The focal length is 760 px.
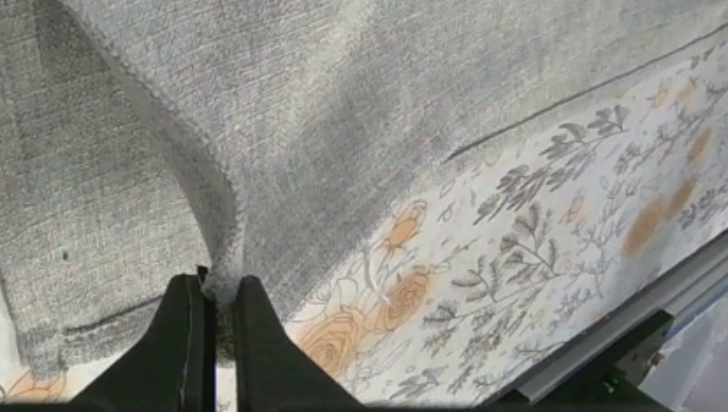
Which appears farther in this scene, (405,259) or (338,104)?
(405,259)

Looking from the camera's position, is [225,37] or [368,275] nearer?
[225,37]

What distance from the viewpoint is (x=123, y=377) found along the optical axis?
0.087 metres

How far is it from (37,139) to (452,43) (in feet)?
0.446

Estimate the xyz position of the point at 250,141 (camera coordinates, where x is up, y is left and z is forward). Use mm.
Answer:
(17, 30, 193)

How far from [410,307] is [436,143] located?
0.078 m

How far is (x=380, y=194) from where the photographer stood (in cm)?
24.4

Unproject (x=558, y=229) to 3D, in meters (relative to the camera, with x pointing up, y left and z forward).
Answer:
(-0.011, -0.089, 0.377)

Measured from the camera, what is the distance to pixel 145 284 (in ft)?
0.631

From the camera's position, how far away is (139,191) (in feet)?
0.577

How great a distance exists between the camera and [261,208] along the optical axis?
0.207 meters

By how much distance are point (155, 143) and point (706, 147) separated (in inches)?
15.43

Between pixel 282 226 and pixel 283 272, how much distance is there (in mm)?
16

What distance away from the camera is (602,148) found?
0.365m

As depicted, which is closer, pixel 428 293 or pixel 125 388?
pixel 125 388

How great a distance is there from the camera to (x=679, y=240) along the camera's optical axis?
0.536m

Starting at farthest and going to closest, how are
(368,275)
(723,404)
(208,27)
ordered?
(723,404) → (368,275) → (208,27)

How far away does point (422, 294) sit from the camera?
0.309m

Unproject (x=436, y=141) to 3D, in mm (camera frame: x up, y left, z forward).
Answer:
(22, -23, 258)

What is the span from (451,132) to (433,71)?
0.101ft

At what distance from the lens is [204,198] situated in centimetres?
14.9

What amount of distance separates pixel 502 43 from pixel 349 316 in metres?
0.108

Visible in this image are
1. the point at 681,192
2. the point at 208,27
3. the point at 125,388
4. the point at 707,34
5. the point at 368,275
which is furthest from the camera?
the point at 681,192
